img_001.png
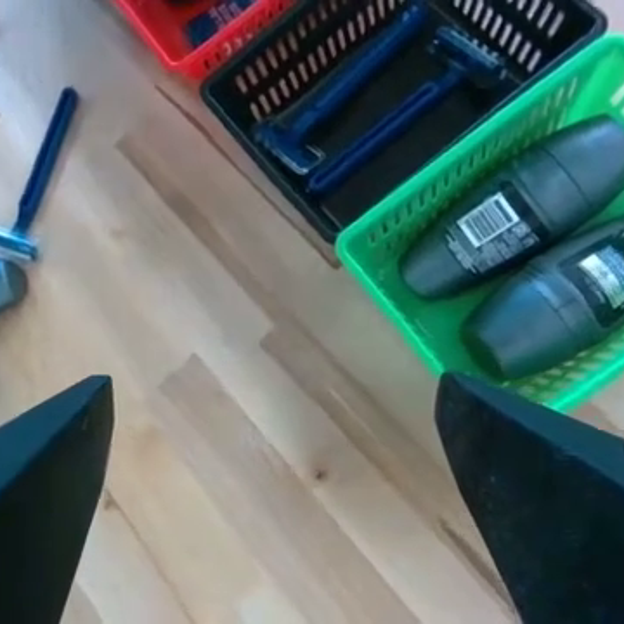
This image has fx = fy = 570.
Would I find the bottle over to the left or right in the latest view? right
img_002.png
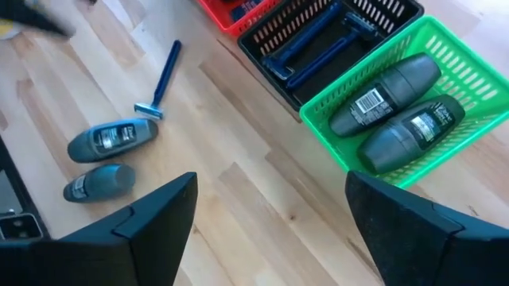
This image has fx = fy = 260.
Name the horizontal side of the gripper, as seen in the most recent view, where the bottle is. right
